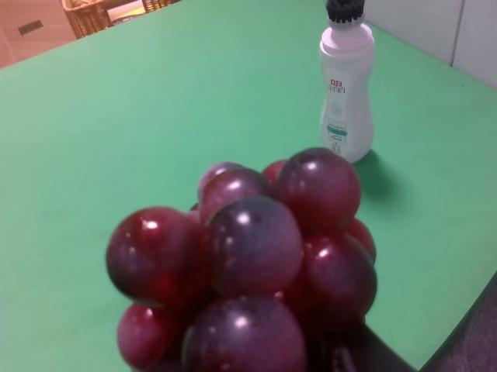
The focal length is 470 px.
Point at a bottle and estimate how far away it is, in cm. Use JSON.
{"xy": [347, 42], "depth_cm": 33.1}
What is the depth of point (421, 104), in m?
0.484
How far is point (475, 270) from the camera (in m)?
0.352
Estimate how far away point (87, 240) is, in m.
0.414
